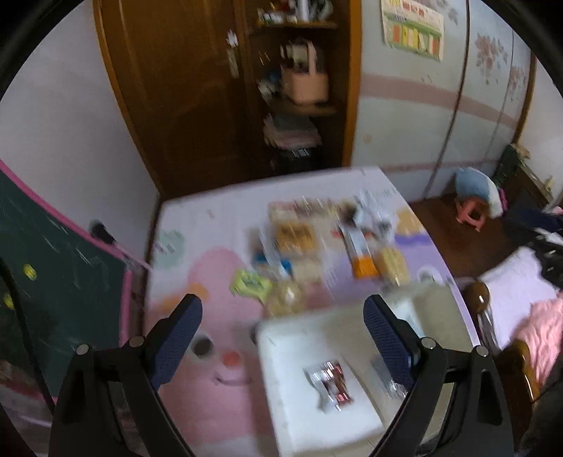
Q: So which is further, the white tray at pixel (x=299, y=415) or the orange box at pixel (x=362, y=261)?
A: The orange box
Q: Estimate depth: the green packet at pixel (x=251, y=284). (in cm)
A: 39.0 cm
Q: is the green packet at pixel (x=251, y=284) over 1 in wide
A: Yes
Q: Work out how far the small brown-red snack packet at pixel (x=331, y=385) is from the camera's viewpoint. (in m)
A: 0.273 m
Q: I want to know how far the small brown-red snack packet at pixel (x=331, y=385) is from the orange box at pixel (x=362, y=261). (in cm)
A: 23.5 cm
